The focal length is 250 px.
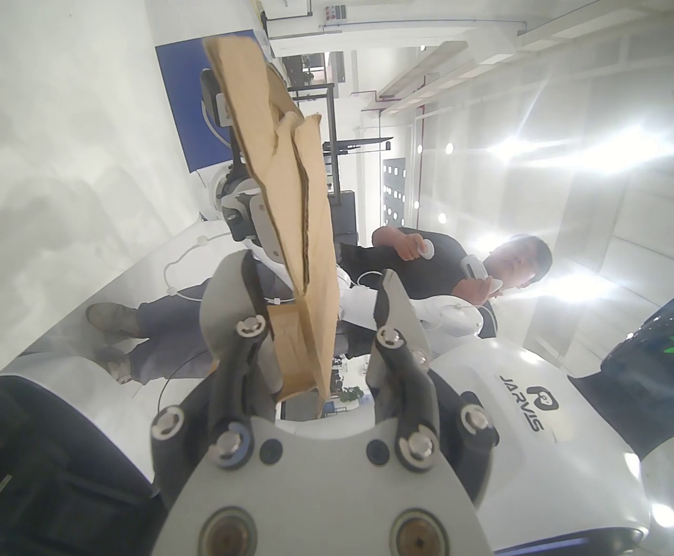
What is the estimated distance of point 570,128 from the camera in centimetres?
402.3

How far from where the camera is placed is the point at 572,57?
3816mm

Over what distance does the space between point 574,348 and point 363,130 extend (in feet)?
23.77

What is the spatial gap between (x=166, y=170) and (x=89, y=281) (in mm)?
295

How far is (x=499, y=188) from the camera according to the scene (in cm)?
535.8

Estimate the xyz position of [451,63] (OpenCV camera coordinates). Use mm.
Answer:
(2969, -5115, 5701)

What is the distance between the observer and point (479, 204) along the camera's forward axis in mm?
5839

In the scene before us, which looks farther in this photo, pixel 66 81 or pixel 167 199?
pixel 167 199

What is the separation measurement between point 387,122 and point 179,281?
8.04 meters

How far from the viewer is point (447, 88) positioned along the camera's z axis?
6.35 m

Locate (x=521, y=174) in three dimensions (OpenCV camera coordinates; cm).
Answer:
(391.9, -208.9, 490.7)

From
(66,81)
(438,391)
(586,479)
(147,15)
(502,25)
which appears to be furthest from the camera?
(502,25)

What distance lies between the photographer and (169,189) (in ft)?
1.65

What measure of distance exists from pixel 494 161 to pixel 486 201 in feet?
2.84

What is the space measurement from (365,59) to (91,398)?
8025 mm

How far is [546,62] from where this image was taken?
4.21 metres

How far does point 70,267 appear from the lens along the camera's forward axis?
27.9 cm

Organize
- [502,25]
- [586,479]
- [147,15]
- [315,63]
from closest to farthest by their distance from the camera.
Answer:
[586,479]
[147,15]
[502,25]
[315,63]

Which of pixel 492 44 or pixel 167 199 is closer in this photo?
pixel 167 199

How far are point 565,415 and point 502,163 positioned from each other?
21.731ft

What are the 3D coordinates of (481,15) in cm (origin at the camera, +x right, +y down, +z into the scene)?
(295.4, -503.8, 432.7)

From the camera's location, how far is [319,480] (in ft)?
0.18

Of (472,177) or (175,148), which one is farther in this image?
(472,177)
